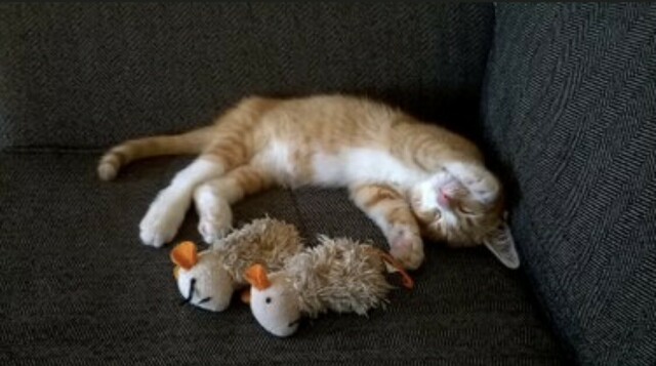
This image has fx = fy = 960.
Which is nearer to the camera, would you say: pixel <243, 25> or the plush mouse toy at <320, 283>?
1) the plush mouse toy at <320, 283> 2) pixel <243, 25>
-> 1
The cat at <328, 156> — depth?
1) 105.5 cm 2) 67.5 cm
-> 1
Estimate depth: pixel <326, 11>.
1) 101.2 cm 2) 70.7 cm 3) 49.5 cm
-> 1
